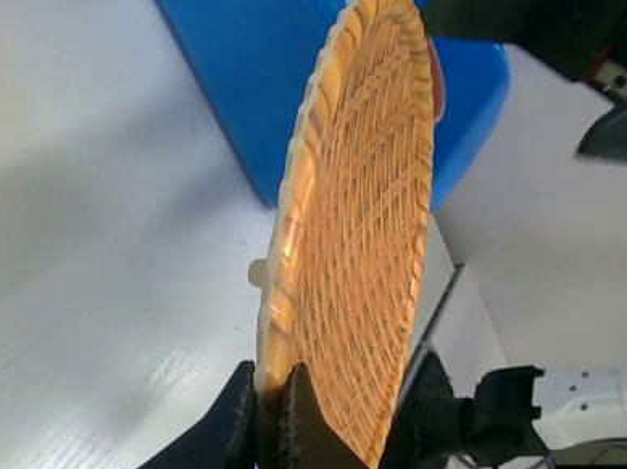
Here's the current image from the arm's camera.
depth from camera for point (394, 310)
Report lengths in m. approx. 0.265 m
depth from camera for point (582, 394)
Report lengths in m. approx. 0.559 m
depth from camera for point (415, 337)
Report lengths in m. approx. 0.745 m
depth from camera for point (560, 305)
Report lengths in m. approx. 0.871 m
